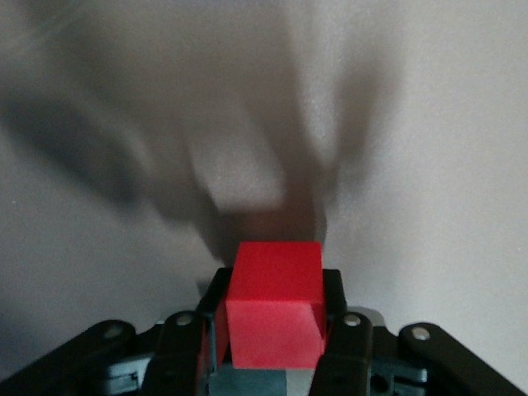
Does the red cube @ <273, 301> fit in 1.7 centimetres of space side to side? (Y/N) N
